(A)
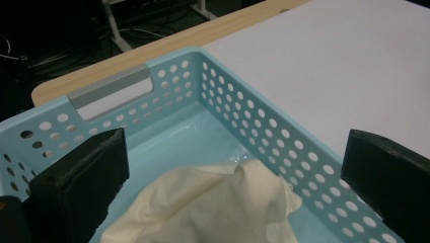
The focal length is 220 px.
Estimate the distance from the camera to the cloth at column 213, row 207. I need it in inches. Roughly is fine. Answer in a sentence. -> The depth at the cloth at column 213, row 207 is 6 in.
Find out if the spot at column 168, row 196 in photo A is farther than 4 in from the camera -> Yes
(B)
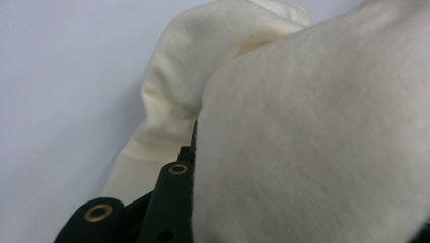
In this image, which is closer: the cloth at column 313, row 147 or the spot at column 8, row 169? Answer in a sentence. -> Between the spot at column 8, row 169 and the cloth at column 313, row 147, the nearer to the camera turns out to be the cloth at column 313, row 147.
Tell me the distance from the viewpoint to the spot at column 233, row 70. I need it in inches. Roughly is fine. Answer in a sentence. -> In this image, the depth of the spot at column 233, row 70 is roughly 3 in.
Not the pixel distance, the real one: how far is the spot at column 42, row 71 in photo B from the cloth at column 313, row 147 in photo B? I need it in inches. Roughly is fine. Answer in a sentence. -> The vector from the spot at column 42, row 71 in photo B to the cloth at column 313, row 147 in photo B has a length of 8 in.
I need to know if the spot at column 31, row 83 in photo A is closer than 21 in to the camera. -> No
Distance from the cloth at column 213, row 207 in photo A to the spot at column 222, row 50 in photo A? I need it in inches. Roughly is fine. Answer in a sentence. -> The distance separating the spot at column 222, row 50 in photo A and the cloth at column 213, row 207 in photo A is roughly 12 in.
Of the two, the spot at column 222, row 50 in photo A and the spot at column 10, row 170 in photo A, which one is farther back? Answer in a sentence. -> Comparing the spot at column 10, row 170 in photo A and the spot at column 222, row 50 in photo A, the more distant object is the spot at column 222, row 50 in photo A.
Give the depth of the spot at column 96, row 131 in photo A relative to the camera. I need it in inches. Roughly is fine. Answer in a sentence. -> The distance from the camera to the spot at column 96, row 131 in photo A is 9 in.
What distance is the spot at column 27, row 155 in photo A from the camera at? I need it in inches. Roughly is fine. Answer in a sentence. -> The estimated depth of the spot at column 27, row 155 in photo A from the camera is 8 in.
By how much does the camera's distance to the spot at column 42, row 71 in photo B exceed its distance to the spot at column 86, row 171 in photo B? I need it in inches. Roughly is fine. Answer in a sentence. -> With the spot at column 86, row 171 in photo B set to zero depth, the spot at column 42, row 71 in photo B sits at 1 in.
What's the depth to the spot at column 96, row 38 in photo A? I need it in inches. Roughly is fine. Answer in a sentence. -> The depth of the spot at column 96, row 38 in photo A is 53 in.
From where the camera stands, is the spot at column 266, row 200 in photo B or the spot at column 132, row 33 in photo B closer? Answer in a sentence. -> Looking at the spot at column 266, row 200 in photo B and the spot at column 132, row 33 in photo B, what sits nearer the lens is the spot at column 266, row 200 in photo B.
